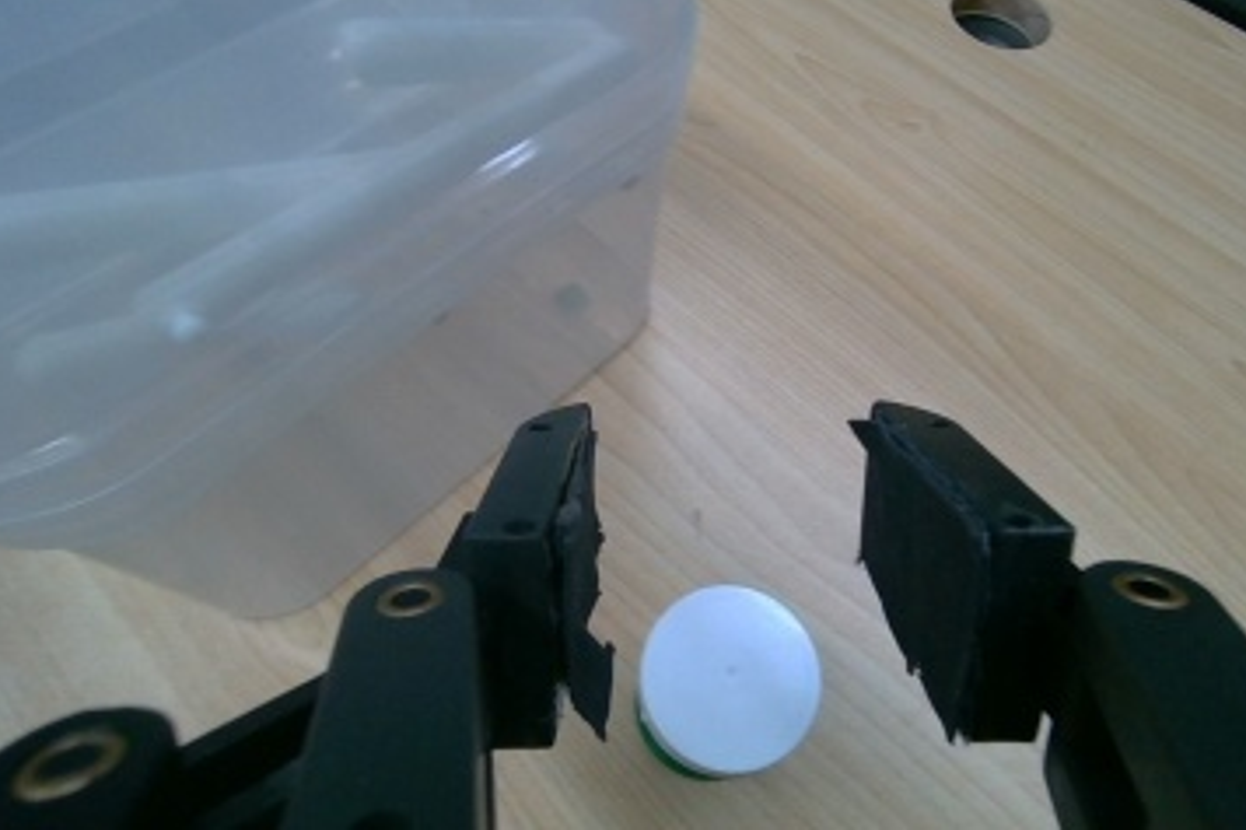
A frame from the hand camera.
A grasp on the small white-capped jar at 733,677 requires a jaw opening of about 4 cm.
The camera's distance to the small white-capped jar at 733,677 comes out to 16 cm.
